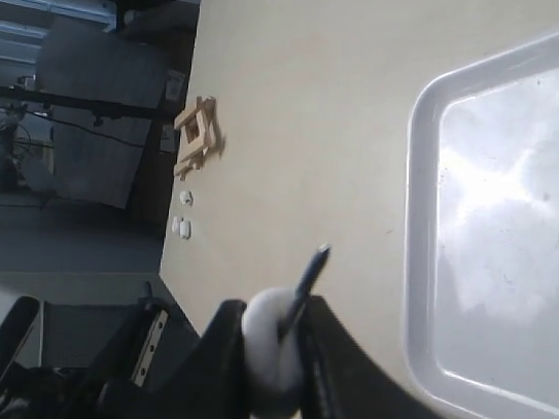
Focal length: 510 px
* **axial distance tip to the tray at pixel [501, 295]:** 5.1 inches.
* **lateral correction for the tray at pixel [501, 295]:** Right.
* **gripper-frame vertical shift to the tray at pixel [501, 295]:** 2.7 inches down.
